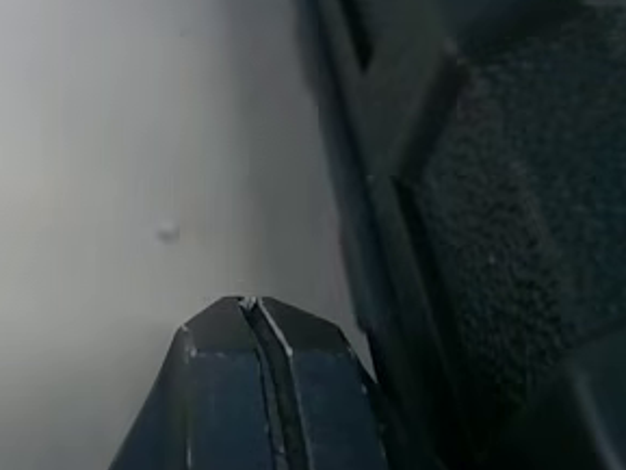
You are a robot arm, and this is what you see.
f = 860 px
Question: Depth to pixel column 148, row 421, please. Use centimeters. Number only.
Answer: 7

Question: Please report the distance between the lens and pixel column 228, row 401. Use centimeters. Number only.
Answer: 7

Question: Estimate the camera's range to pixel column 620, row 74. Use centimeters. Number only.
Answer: 7

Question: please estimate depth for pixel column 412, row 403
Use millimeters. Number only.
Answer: 80

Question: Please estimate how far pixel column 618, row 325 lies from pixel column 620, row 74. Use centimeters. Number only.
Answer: 2

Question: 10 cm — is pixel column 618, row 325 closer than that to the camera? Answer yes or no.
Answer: Yes.

